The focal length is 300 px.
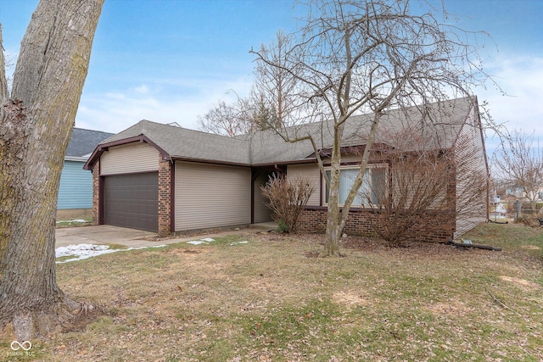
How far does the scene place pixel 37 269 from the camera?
9.82 ft

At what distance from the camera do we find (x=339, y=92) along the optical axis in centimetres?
591

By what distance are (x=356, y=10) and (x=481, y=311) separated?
198 inches

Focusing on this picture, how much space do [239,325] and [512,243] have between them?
8.37m

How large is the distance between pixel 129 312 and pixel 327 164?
7882 millimetres

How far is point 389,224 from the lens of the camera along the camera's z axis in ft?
24.1

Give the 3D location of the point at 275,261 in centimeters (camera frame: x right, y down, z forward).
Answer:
(8, 161, 602)

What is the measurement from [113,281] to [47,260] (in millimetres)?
1869

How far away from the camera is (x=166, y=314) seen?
3494 mm

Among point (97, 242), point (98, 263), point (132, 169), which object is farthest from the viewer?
point (132, 169)

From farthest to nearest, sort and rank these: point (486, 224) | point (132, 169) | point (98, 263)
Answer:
point (486, 224), point (132, 169), point (98, 263)

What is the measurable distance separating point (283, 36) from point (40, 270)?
613 cm

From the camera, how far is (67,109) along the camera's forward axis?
3.08m

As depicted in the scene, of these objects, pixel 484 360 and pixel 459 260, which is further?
pixel 459 260

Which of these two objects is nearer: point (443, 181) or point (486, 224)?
point (443, 181)

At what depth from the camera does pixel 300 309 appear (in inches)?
145

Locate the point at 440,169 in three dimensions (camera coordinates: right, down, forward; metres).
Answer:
(3.74, -0.26, 6.65)

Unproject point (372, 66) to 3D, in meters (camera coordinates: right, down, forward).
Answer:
(1.91, -2.16, 5.68)

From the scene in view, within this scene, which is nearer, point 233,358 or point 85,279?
point 233,358

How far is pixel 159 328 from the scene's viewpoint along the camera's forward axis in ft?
10.4

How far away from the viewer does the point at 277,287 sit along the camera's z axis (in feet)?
14.6

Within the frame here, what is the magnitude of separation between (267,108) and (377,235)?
191 inches

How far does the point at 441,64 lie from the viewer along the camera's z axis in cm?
512
